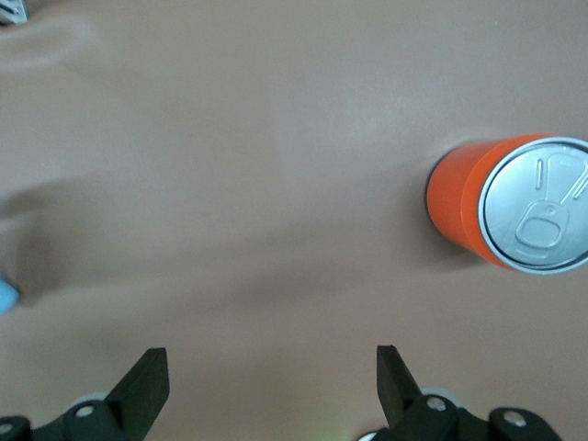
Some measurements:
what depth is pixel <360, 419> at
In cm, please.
The range from the camera to pixel <360, 419> is 71.1 cm.
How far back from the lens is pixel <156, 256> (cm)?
Relative to the camera, pixel <156, 256> sits at a depth of 69.3 cm.
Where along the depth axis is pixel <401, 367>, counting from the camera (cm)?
From where the picture was taken, pixel <401, 367> is about 12.8 cm away.
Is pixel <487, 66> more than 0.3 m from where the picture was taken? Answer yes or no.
yes
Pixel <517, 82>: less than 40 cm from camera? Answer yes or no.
no
